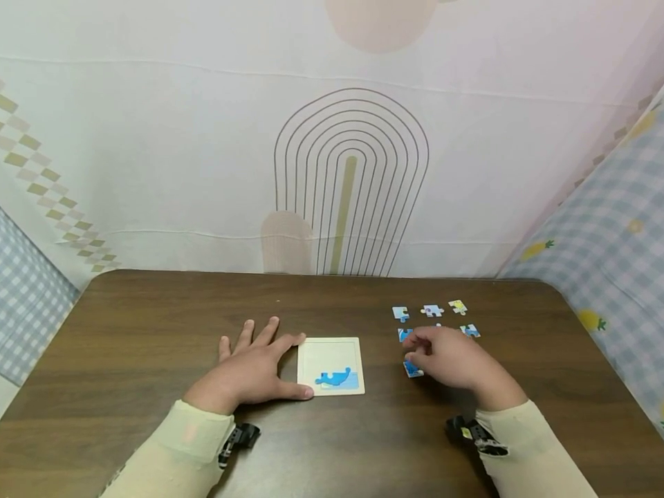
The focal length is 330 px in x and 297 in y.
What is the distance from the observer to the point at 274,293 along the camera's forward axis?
2.221 feet

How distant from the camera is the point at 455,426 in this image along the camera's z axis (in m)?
0.460

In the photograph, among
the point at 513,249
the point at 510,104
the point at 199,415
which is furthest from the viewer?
the point at 513,249

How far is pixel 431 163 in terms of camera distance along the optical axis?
20.25 inches

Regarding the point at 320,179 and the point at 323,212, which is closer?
the point at 320,179

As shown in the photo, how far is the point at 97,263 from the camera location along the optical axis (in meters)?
0.651

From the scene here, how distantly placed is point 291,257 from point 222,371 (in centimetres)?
28.7

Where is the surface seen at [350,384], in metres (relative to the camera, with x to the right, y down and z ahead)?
(0.031, 0.247, 0.544)

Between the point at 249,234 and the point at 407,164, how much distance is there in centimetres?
31.5

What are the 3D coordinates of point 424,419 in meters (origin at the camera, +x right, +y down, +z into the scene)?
(0.145, 0.295, 0.507)

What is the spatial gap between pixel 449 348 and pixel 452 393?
138 mm

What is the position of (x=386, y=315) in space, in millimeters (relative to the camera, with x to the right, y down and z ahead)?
(110, 147, 654)

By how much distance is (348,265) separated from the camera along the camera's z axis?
0.715 meters

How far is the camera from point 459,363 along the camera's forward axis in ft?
1.451

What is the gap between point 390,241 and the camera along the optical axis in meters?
0.648

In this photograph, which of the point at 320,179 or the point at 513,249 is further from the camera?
the point at 513,249

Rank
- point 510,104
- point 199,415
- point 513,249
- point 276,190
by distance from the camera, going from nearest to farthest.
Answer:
point 199,415 < point 510,104 < point 276,190 < point 513,249

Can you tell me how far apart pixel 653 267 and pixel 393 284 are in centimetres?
47.3

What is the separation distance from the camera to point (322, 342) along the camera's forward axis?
1.954 feet

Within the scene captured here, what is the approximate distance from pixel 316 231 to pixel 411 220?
0.179 meters

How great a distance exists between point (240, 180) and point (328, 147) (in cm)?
15.2

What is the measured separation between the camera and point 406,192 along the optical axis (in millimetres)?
559

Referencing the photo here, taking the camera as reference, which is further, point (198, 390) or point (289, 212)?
point (289, 212)
